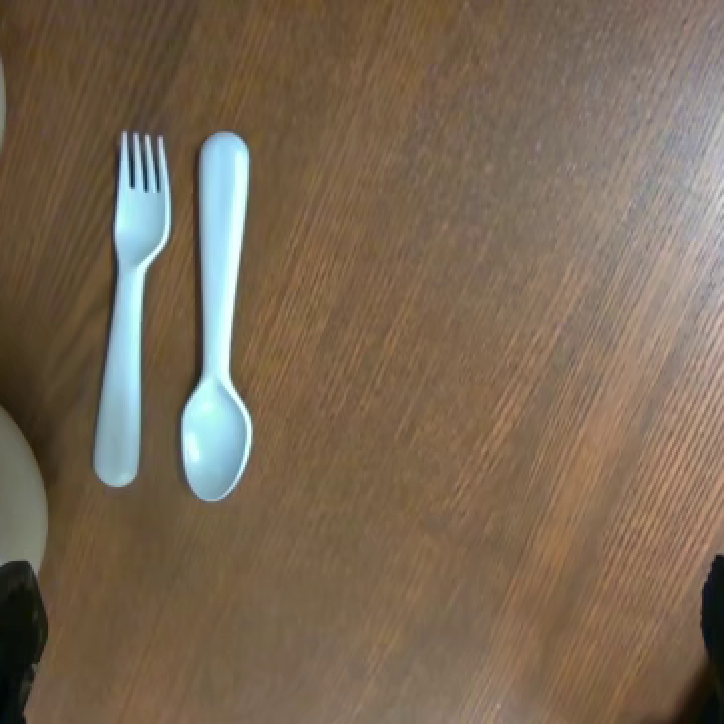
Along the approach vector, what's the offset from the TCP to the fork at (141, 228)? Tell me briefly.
Roughly 21.5 cm ahead of the tips.
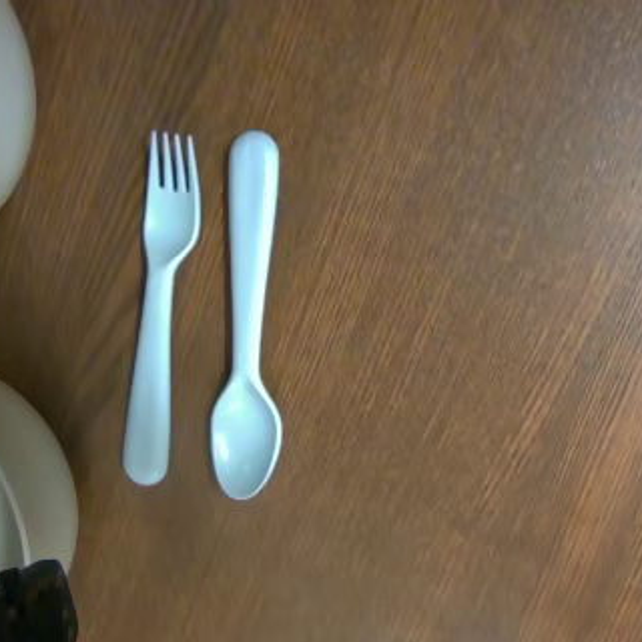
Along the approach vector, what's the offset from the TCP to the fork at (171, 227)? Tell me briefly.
Roughly 21.5 cm ahead of the tips.
